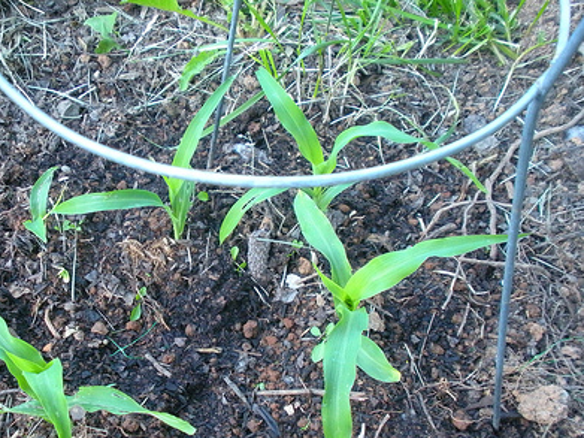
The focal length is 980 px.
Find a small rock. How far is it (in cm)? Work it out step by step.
Position in the image: (545, 405)
Endpoints: (519, 408), (569, 399)
Size in the image = √((569 − 519)² + (408 − 399)²) = 51 px
Physical size ≈ 3.2 cm
Depth = focal length × physical size ÷ size in the image = 980 × 3.2 ÷ 51 = 61.5 cm
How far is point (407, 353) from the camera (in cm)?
65.2
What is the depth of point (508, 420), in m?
0.62
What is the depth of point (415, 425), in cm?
62.1
